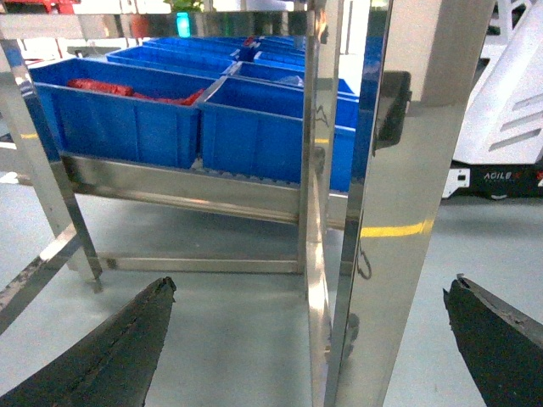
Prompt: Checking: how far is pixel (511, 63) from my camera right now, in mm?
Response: The depth is 1120 mm.

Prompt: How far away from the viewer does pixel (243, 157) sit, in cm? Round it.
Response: Around 87 cm.

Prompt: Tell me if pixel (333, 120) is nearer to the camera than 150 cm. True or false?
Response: true

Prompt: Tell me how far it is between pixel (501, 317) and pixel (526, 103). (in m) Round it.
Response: Somewhere around 1.43 m.

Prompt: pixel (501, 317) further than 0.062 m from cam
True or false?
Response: true

